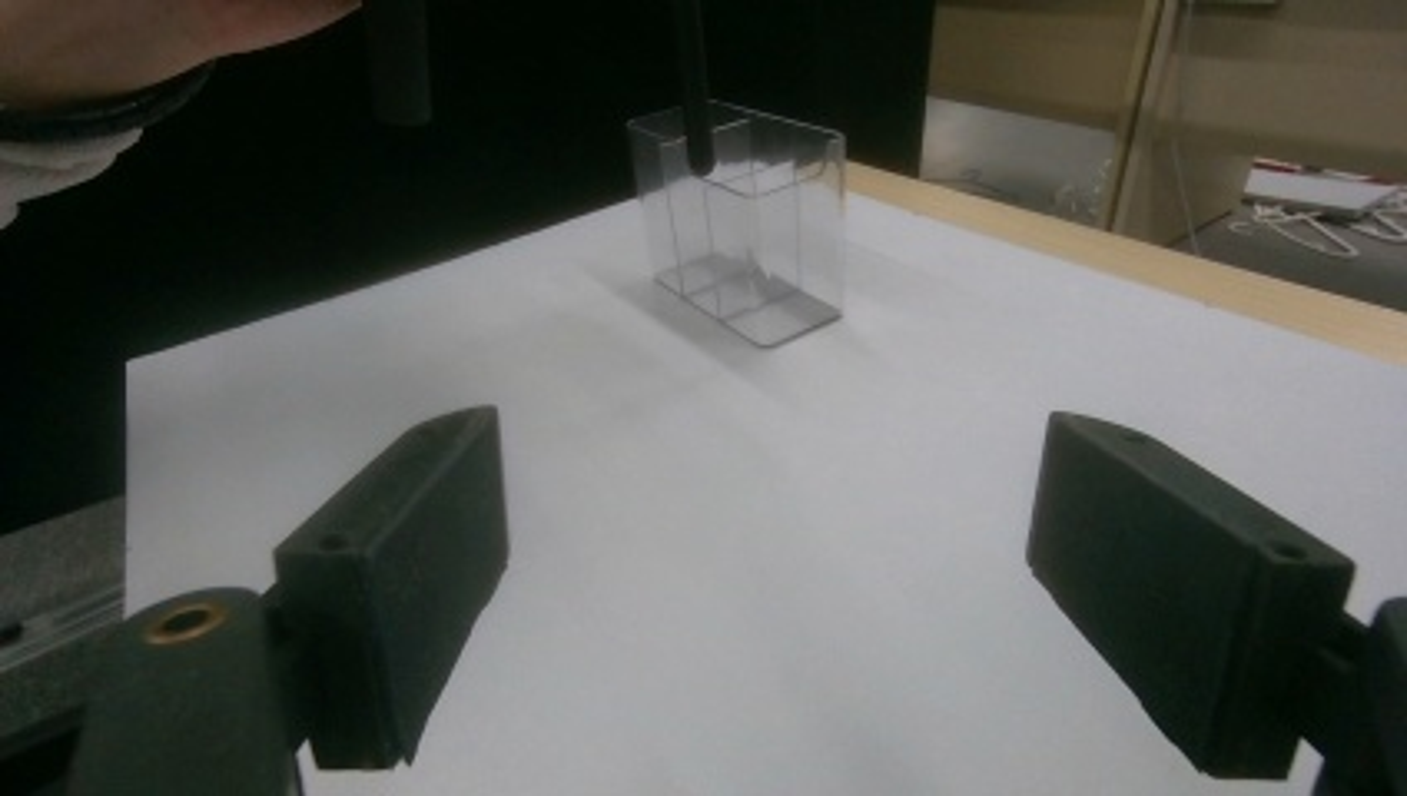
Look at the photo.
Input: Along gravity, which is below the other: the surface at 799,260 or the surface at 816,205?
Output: surface at 799,260
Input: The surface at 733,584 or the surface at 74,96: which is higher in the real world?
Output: surface at 74,96
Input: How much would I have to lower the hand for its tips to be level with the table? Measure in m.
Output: 0.137
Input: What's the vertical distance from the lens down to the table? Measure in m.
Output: 0.208
